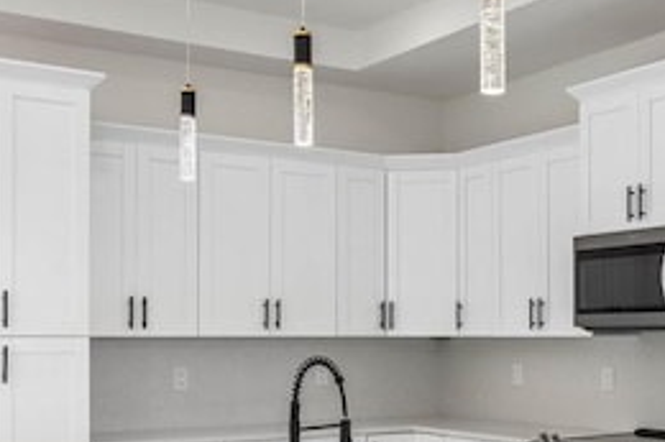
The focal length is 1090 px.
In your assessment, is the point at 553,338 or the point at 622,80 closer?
the point at 622,80

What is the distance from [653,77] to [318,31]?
6.23 feet

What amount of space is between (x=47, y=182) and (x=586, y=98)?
229cm

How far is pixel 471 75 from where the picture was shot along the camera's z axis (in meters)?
5.89

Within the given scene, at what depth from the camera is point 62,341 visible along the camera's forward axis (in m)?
4.67

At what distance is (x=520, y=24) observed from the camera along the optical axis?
4.88 m

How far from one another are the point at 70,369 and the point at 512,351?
231cm

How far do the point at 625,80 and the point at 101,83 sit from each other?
2263 mm

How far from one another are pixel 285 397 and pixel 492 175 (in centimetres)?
160

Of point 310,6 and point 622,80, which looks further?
point 310,6

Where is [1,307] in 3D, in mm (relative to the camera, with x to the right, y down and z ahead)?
(-1309, 358, 4552)

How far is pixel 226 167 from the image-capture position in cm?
542

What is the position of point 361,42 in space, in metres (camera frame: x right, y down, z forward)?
(0.16, -0.91, 5.76)

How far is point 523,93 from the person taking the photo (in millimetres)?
5835

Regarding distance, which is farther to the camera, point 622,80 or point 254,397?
point 254,397

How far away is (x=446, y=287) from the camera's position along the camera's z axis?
18.4 feet

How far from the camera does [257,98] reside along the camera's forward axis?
5.88m

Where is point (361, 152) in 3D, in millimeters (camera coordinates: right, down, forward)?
(172, -376, 6142)

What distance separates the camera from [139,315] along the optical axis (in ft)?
16.7

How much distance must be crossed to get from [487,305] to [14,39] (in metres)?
2.52

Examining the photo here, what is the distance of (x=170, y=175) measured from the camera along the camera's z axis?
5.26 metres
